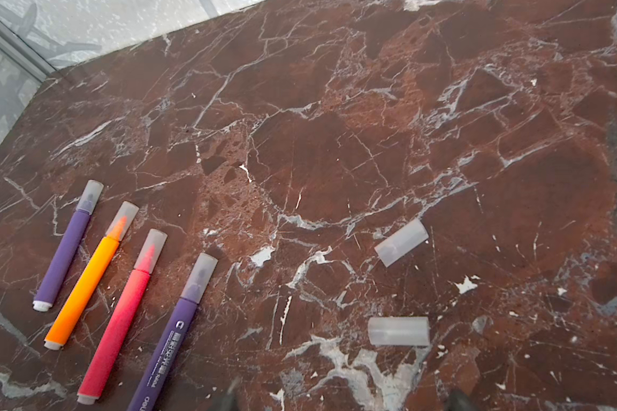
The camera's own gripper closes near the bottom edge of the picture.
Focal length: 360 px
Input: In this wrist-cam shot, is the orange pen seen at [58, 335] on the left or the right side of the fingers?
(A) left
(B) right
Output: (A) left
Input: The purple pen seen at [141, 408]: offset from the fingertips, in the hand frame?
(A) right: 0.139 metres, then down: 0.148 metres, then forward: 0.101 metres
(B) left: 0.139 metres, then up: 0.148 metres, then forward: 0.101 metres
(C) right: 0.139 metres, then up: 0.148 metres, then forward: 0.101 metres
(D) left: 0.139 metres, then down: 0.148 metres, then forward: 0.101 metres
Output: (D) left: 0.139 metres, then down: 0.148 metres, then forward: 0.101 metres
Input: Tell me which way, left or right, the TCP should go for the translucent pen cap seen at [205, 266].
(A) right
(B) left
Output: (B) left
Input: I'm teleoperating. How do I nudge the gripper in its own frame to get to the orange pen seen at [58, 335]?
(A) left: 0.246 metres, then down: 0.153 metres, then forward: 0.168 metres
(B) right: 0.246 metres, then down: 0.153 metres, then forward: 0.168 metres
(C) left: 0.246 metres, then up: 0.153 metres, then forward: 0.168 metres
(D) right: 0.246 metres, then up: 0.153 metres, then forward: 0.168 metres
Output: (A) left: 0.246 metres, then down: 0.153 metres, then forward: 0.168 metres
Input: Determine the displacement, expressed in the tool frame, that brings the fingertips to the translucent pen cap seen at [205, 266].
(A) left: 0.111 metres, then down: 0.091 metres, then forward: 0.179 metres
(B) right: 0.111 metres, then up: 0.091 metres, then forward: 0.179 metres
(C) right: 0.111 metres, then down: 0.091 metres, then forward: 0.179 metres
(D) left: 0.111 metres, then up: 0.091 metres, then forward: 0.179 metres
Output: (A) left: 0.111 metres, then down: 0.091 metres, then forward: 0.179 metres
